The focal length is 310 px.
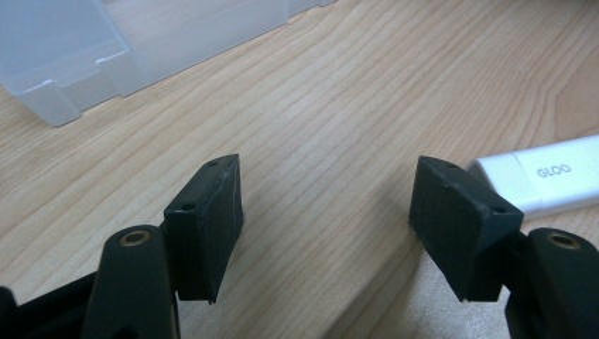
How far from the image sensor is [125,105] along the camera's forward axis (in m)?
0.130

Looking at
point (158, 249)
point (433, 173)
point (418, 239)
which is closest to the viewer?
point (158, 249)

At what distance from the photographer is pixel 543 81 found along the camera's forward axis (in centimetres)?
13.8

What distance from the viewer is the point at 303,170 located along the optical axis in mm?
116

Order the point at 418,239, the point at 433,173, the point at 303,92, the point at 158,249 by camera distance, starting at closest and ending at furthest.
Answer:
the point at 158,249, the point at 433,173, the point at 418,239, the point at 303,92

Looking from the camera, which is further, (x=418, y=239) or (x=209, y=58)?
(x=209, y=58)

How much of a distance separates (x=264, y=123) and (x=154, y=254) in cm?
7.7

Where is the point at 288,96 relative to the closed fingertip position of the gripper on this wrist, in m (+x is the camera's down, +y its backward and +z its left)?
(-0.039, -0.019, 0.014)

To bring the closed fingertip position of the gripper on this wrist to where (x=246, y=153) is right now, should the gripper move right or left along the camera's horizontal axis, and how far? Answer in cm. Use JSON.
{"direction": "left", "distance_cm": 3.0}

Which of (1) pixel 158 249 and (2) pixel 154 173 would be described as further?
(2) pixel 154 173

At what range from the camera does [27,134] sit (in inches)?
4.86

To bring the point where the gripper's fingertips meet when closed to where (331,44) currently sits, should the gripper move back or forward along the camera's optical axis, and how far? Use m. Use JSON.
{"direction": "forward", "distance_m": 0.035}

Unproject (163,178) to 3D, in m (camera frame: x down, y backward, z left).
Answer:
(0.003, -0.114, 0.051)

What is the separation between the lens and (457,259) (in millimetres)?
72

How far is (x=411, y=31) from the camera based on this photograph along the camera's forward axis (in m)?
0.154

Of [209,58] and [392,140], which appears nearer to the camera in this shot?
[392,140]

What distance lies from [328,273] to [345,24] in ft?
0.401

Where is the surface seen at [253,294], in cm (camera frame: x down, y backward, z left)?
(3.9, -9.6, 1.4)

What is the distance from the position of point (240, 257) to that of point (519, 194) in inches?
3.61

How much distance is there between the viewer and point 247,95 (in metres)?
0.133

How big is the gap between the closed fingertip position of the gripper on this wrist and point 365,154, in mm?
22

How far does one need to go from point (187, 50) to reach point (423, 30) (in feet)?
0.383

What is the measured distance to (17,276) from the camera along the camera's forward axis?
98 millimetres

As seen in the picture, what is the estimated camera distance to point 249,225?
0.106 m

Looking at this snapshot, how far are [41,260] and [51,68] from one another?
0.222 ft

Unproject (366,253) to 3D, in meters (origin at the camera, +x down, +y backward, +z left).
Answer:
(0.028, -0.102, -0.022)

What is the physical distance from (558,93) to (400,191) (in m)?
0.091
